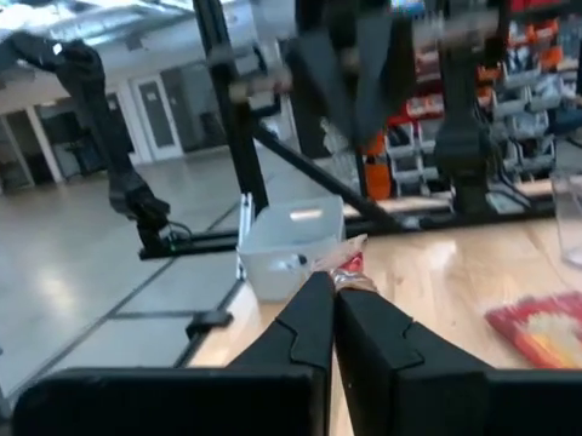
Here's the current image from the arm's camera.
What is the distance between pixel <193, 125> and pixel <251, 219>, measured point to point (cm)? 492.7 cm
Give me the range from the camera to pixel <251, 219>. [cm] 66.9 cm
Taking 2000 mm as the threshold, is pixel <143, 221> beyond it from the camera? No
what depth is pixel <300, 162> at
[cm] 66.7 cm
